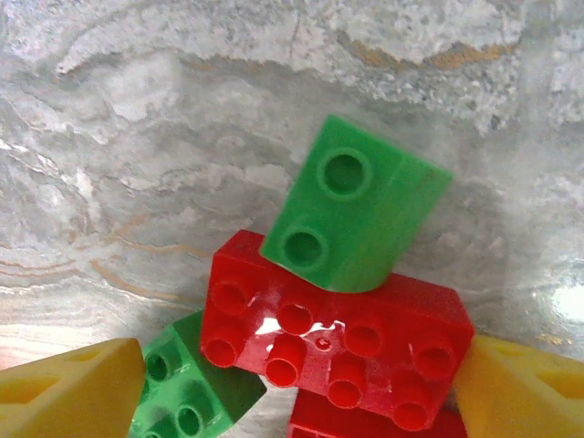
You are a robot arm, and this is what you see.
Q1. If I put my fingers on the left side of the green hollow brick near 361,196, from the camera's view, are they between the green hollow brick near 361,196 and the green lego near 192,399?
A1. yes

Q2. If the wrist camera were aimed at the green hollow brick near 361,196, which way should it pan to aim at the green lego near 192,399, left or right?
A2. left

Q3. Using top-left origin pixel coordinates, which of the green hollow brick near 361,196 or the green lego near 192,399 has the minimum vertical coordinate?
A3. the green hollow brick

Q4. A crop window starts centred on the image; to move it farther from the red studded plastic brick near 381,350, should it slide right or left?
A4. left

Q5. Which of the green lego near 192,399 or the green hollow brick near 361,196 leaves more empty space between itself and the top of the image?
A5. the green lego

